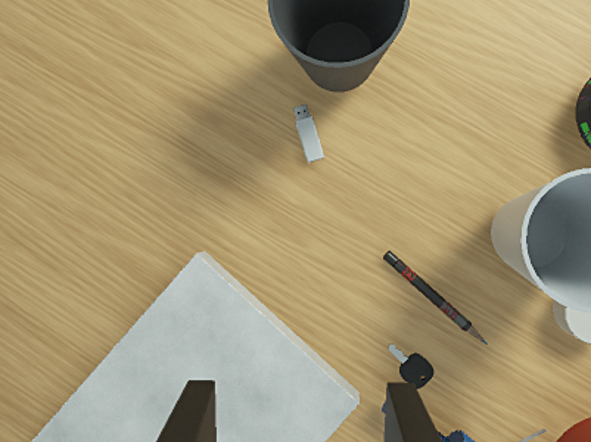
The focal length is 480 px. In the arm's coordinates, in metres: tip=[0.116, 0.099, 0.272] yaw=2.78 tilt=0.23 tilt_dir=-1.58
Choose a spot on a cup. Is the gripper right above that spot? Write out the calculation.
Cup: at (587, 239)
Spot straight below the gripper: (331, 267)
Offset right in the image ≈ 0.193 m
Offset up in the image ≈ 0.029 m
Image right, in the arm's axes = (cos(yaw), sin(yaw)) = (cos(2.78), sin(2.78)) = (-0.935, 0.354)
Image up, in the arm's axes = (-sin(yaw), cos(yaw)) = (-0.354, -0.935)
Move = offset right × image right + offset up × image up = 0.193 × (-0.935, 0.354) + 0.029 × (-0.354, -0.935) = (-0.191, 0.041) m
New position = tip + move = (0.116, 0.099) + (-0.191, 0.041) = (-0.075, 0.140) m
Distance to move = √((-0.191)² + 0.041²) = 0.195 m
Lined up (within 0.02 m)? 0.195 ≥ 0.02, so no
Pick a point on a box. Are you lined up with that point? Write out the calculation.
Box: at (201, 341)
Spot straight below the gripper: (331, 267)
Offset right in the image ≈ -0.105 m
Offset up in the image ≈ -0.059 m
Image right, in the arm's axes = (cos(yaw), sin(yaw)) = (cos(2.78), sin(2.78)) = (-0.935, 0.354)
Image up, in the arm's axes = (-sin(yaw), cos(yaw)) = (-0.354, -0.935)
Move = offset right × image right + offset up × image up = -0.105 × (-0.935, 0.354) + (-0.059) × (-0.354, -0.935) = (0.119, 0.018) m
New position = tip + move = (0.116, 0.099) + (0.119, 0.018) = (0.235, 0.117) m
Distance to move = √(0.119² + 0.018²) = 0.120 m
Lined up (within 0.02 m)? 0.120 ≥ 0.02, so no
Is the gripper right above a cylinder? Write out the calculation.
Cylinder: at (590, 324)
Spot straight below the gripper: (331, 267)
Offset right in the image ≈ 0.199 m
Offset up in the image ≈ -0.036 m
Image right, in the arm's axes = (cos(yaw), sin(yaw)) = (cos(2.78), sin(2.78)) = (-0.935, 0.354)
Image up, in the arm's axes = (-sin(yaw), cos(yaw)) = (-0.354, -0.935)
Move = offset right × image right + offset up × image up = 0.199 × (-0.935, 0.354) + (-0.036) × (-0.354, -0.935) = (-0.173, 0.104) m
New position = tip + move = (0.116, 0.099) + (-0.173, 0.104) = (-0.057, 0.203) m
Distance to move = √((-0.173)² + 0.104²) = 0.202 m
Lined up (within 0.02 m)? 0.202 ≥ 0.02, so no
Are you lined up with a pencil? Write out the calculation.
Pencil: at (432, 295)
Spot straight below the gripper: (331, 267)
Offset right in the image ≈ 0.082 m
Offset up in the image ≈ -0.019 m
Image right, in the arm's axes = (cos(yaw), sin(yaw)) = (cos(2.78), sin(2.78)) = (-0.935, 0.354)
Image up, in the arm's axes = (-sin(yaw), cos(yaw)) = (-0.354, -0.935)
Move = offset right × image right + offset up × image up = 0.082 × (-0.935, 0.354) + (-0.019) × (-0.354, -0.935) = (-0.070, 0.047) m
New position = tip + move = (0.116, 0.099) + (-0.070, 0.047) = (0.046, 0.146) m
Distance to move = √((-0.070)² + 0.047²) = 0.084 m
Lined up (within 0.02 m)? 0.084 ≥ 0.02, so no
